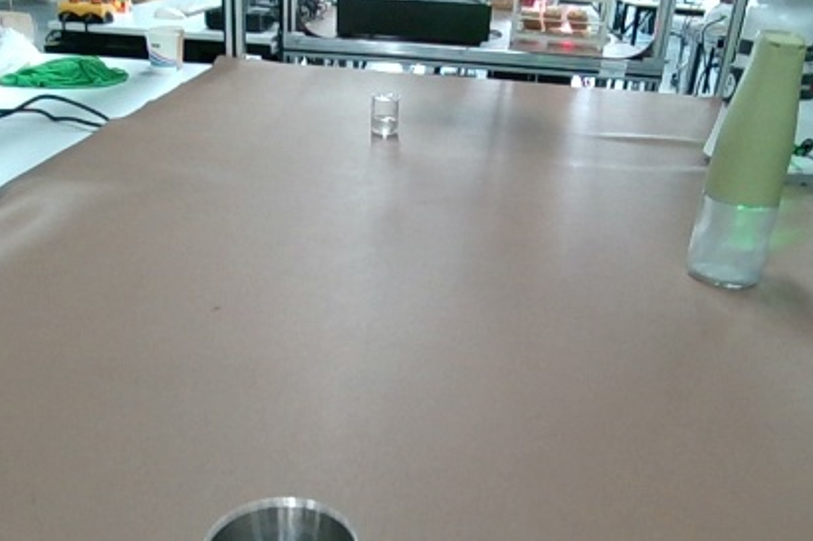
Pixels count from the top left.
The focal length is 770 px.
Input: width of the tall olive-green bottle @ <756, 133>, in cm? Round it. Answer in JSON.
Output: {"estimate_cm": 7}
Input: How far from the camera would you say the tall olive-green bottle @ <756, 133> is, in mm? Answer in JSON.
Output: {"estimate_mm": 701}
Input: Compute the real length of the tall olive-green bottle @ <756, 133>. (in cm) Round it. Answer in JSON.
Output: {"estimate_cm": 24}
